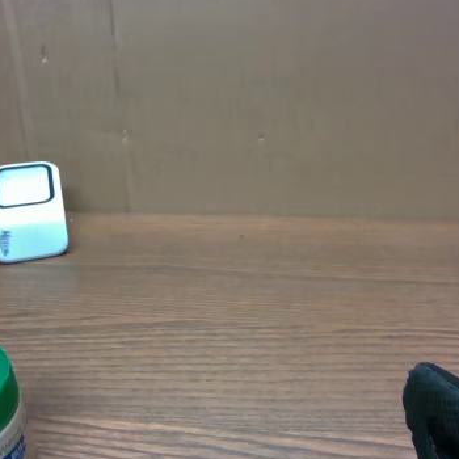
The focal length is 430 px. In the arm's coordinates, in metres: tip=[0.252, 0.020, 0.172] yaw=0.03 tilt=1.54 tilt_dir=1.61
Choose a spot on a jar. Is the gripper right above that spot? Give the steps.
Jar: pixel (5, 446)
Going straight down, the gripper lands: below the image
Offset right in the image ≈ -0.110 m
Offset up in the image ≈ 0.084 m
Image right, in the arm's axes = (cos(yaw), sin(yaw)) = (cos(0.03), sin(0.03)) = (1.000, 0.030)
Image up, in the arm's axes = (-sin(yaw), cos(yaw)) = (-0.030, 1.000)
Move = offset right · image right + offset up · image up = -0.110 · (1.000, 0.030) + 0.084 · (-0.030, 1.000) = (-0.113, 0.081) m
New position = tip + move = (0.252, 0.020) + (-0.113, 0.081) = (0.139, 0.101) m
Distance to move = √((-0.113)² + 0.081²) = 0.139 m
Lined up (within 0.02 m)? 0.139 ≥ 0.02, so no
